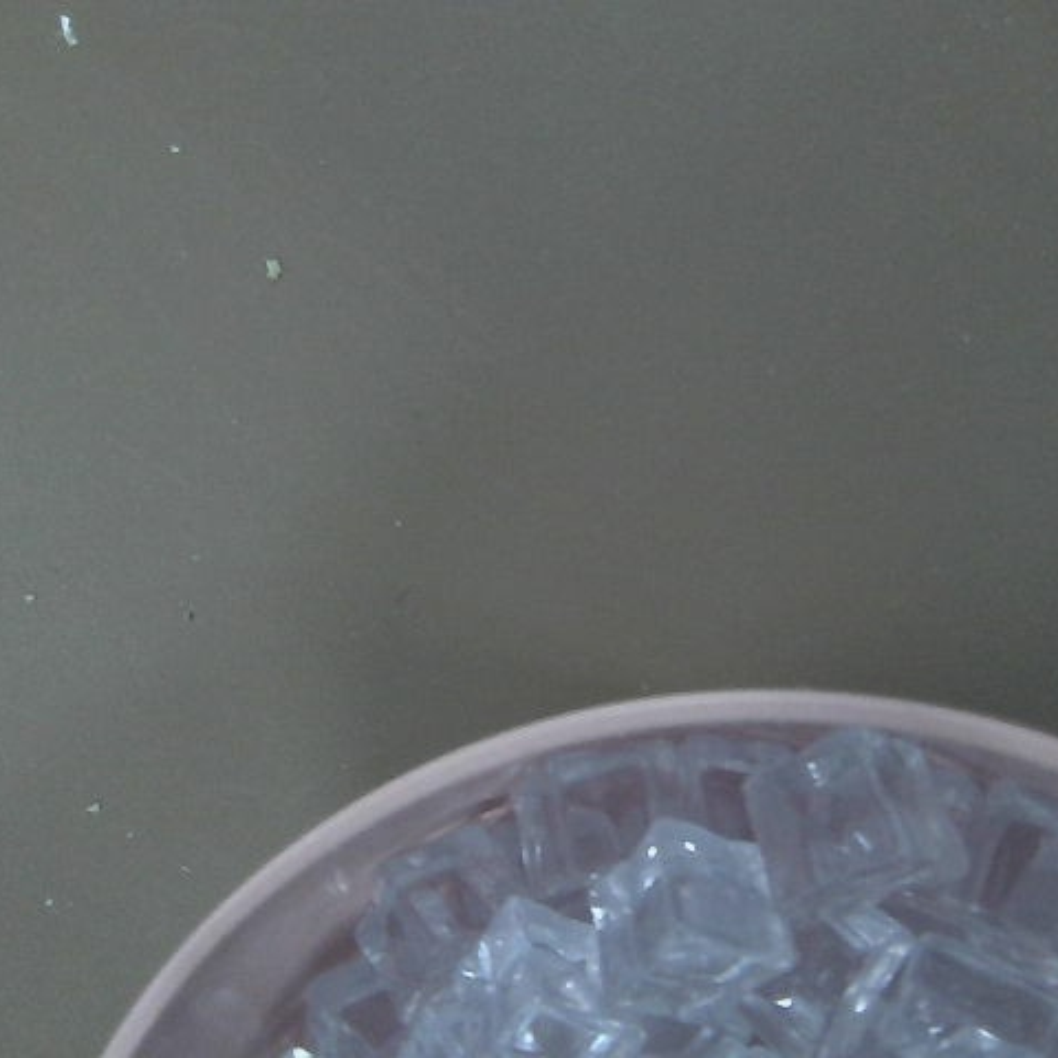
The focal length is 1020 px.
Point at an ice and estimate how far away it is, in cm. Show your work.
Pixel: (693, 935)
Edges: (602, 952), (766, 888)
Size in pixels = sqrt((766 - 602)^2 + (952 - 888)^2) = 176 px
Physical size: about 2.8 cm
Distance from the camera = focal length * physical size / size in pixels = 1020 * 2.8 / 176 = 16.2 cm
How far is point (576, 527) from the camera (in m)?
0.221
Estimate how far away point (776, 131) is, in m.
0.214
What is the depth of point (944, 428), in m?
0.212
